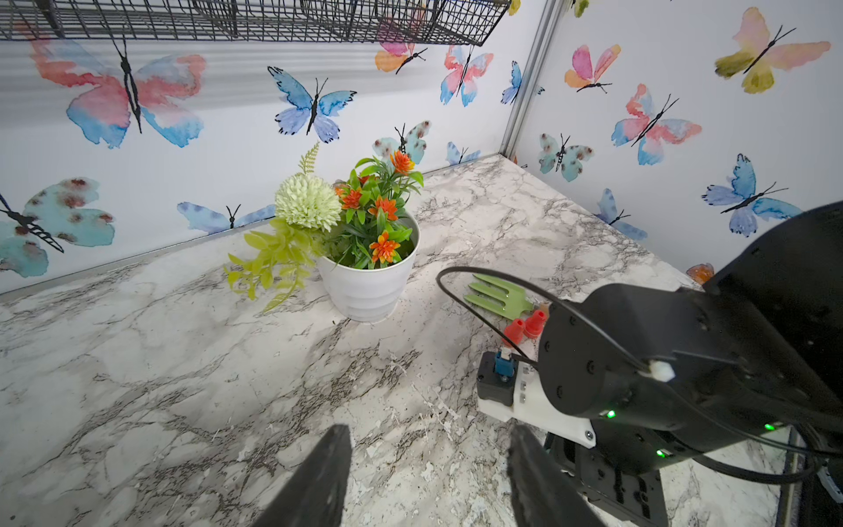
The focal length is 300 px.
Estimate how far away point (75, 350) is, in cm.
31.9
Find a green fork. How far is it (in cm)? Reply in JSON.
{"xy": [505, 301], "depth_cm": 46.2}
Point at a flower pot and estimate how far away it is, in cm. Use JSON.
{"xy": [364, 291], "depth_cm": 33.8}
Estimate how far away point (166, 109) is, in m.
0.36
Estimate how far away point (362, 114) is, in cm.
53.2
